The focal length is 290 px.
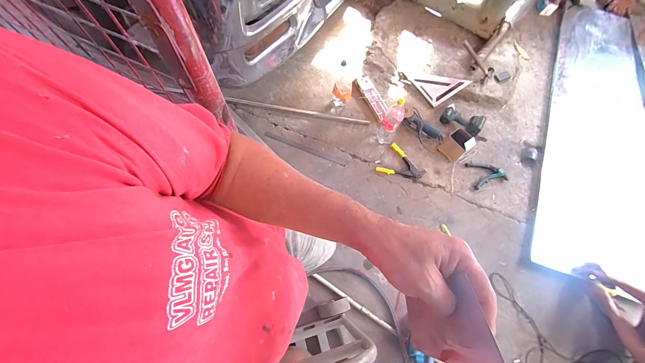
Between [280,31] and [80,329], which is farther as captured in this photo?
[280,31]

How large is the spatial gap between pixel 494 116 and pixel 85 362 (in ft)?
7.364

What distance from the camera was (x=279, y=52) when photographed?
1.270 metres

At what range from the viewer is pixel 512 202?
1745mm

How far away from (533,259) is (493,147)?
0.695 m

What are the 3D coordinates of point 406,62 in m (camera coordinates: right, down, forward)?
(0.594, -0.837, 2.018)

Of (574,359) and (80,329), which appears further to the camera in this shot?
(574,359)

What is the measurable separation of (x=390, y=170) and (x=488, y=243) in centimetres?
68.9

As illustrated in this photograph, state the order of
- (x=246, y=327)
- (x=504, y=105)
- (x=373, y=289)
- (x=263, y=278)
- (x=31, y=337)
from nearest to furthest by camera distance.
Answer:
(x=31, y=337), (x=246, y=327), (x=263, y=278), (x=373, y=289), (x=504, y=105)

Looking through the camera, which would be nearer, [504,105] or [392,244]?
[392,244]

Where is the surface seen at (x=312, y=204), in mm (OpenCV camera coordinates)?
(-10, 25, 308)

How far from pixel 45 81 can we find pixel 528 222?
210.8 cm

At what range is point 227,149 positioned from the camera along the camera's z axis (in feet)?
1.069

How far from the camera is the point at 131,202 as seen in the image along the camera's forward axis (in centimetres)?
17.9

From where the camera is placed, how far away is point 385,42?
206.1cm

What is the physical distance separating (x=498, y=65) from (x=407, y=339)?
6.640 ft

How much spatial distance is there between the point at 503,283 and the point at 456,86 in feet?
4.212

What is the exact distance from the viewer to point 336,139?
5.614 ft

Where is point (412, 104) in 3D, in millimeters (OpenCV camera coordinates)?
(597, -512, 1895)

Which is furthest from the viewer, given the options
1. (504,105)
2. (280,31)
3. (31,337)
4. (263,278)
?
(504,105)

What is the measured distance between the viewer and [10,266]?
0.123m

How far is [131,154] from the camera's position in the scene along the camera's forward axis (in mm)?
187

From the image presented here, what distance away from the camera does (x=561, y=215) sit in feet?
5.746
